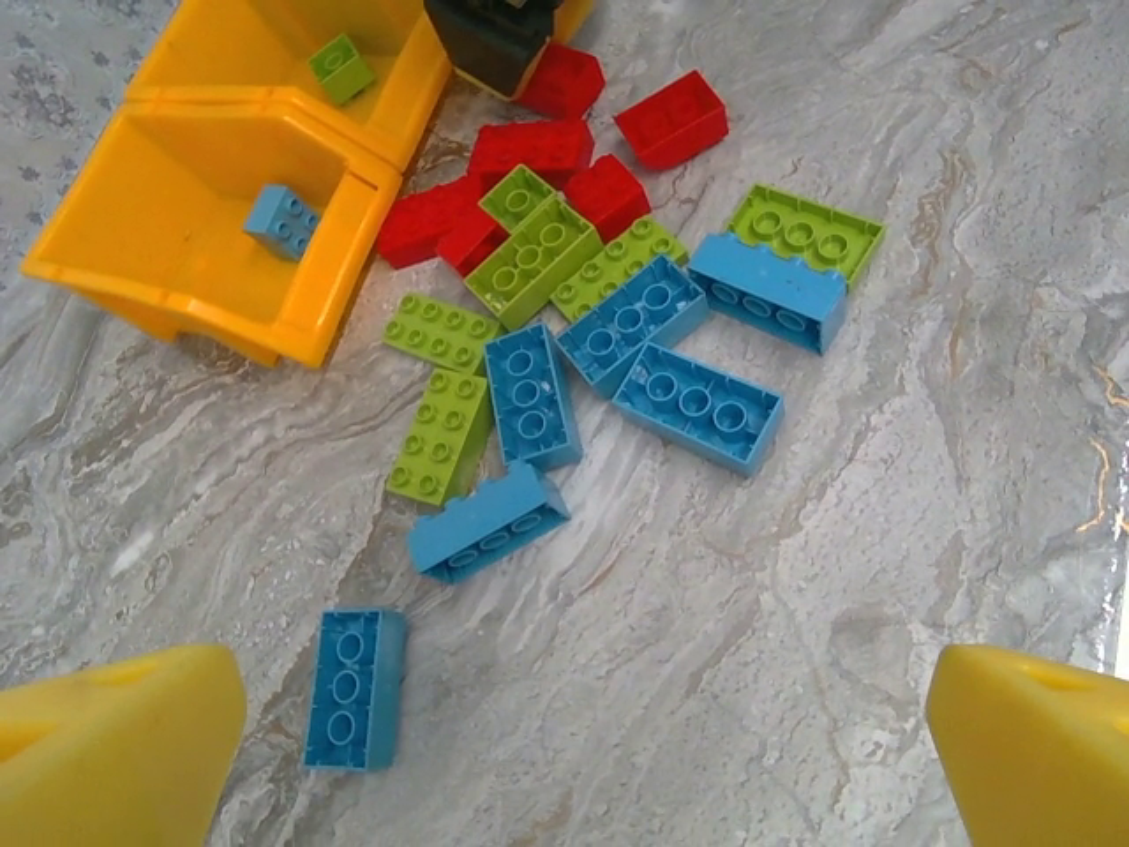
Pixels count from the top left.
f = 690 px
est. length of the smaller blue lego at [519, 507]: 3 in
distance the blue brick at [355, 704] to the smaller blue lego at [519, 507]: 4 in
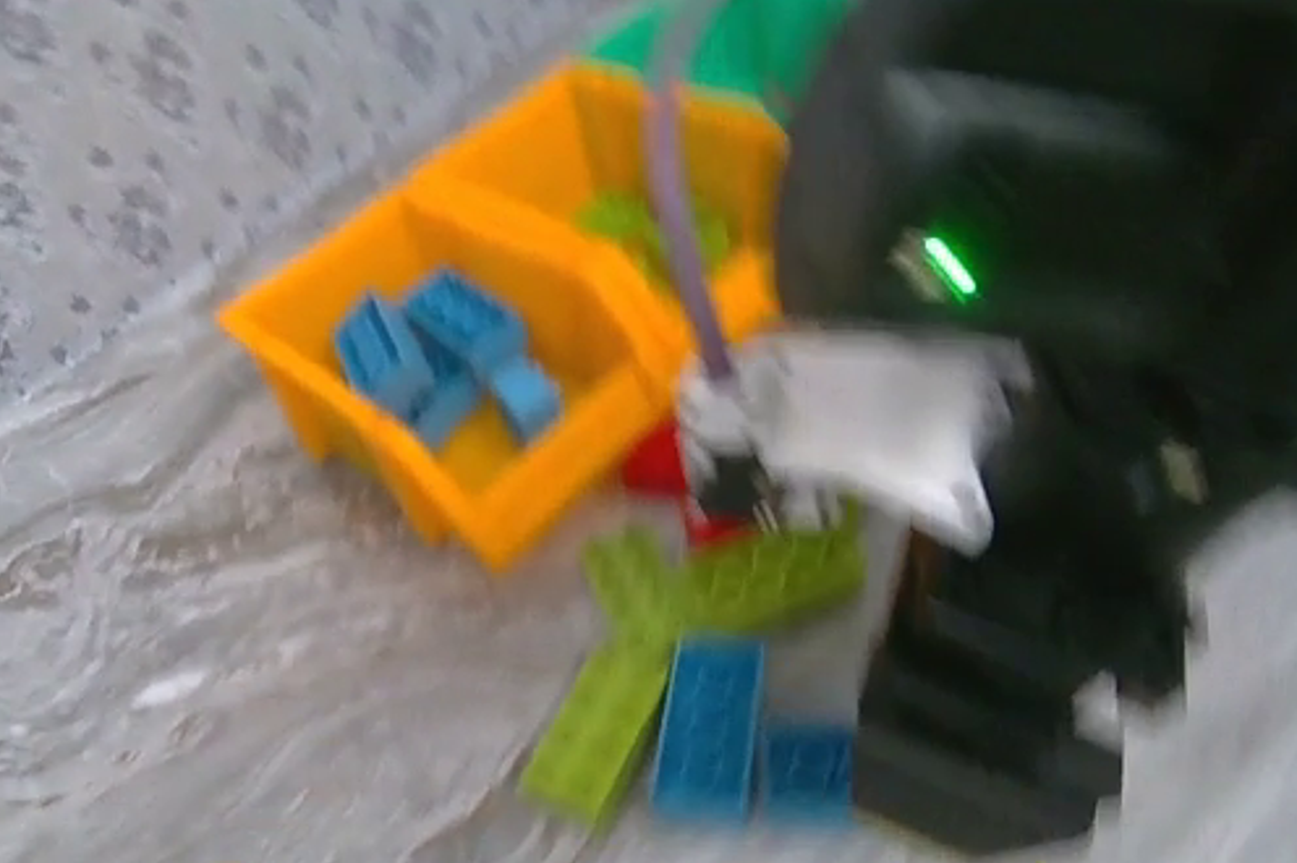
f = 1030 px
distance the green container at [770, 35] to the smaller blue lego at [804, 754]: 17 in
